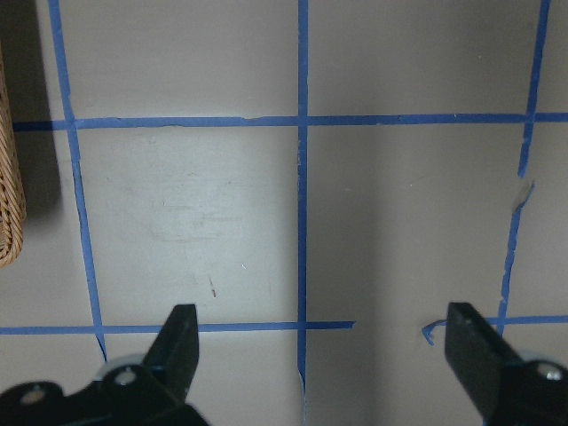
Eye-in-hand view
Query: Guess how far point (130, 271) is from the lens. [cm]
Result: Approximately 46.5 centimetres.
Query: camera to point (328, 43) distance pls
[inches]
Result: It's about 16.0 inches away.
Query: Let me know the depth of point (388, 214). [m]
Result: 0.455 metres.
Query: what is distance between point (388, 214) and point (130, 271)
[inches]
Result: I'd say 11.6 inches.
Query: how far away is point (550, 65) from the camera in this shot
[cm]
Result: Around 41.7 centimetres.
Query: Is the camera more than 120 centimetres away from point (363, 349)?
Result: no
